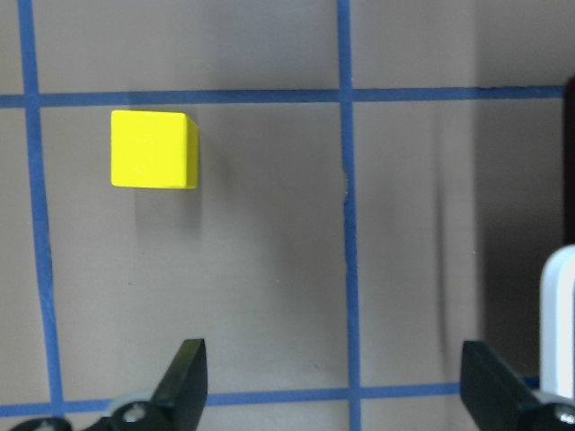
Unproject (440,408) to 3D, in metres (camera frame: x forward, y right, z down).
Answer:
(0.346, 0.125, 0.159)

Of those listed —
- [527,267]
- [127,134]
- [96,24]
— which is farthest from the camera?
[527,267]

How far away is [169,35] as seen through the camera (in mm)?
316

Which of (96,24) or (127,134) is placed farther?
(96,24)

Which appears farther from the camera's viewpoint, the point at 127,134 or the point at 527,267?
the point at 527,267

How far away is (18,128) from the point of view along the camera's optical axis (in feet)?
1.025

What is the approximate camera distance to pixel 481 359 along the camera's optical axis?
0.130 meters

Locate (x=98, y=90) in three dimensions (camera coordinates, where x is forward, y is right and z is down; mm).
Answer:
(315, -145, -96)

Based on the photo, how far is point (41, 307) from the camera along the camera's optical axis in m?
0.321

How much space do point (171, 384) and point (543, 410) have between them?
0.097 m

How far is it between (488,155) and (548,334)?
0.185 metres

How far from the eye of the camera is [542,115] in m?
0.339

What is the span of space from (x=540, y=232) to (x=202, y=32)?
1.033 feet

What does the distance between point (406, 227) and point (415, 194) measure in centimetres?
2.8

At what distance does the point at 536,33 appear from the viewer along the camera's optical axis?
335 millimetres

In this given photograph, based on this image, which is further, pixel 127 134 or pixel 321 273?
pixel 321 273

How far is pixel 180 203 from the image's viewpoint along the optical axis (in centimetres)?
32.4

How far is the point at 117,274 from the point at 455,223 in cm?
27.2

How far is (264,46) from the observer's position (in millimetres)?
321

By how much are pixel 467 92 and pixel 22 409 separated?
1.422 feet

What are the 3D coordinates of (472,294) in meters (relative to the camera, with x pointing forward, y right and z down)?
(0.343, 0.150, 0.064)

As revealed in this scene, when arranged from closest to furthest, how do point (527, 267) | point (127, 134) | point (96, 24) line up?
point (127, 134) < point (96, 24) < point (527, 267)

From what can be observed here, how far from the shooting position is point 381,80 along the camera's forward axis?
1.079 ft
